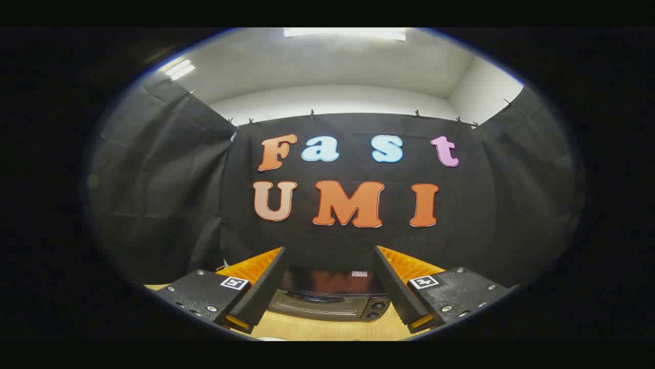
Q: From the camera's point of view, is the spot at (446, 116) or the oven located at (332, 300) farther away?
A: It's the spot at (446, 116).
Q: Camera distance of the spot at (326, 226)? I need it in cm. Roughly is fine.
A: It's 84 cm away.
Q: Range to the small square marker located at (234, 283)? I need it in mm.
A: Depth: 69 mm.
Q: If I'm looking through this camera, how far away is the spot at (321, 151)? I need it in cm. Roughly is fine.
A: About 92 cm from the camera.
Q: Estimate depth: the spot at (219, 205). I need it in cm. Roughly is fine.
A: It's about 101 cm away.
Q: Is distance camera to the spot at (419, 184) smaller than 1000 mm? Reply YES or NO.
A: YES
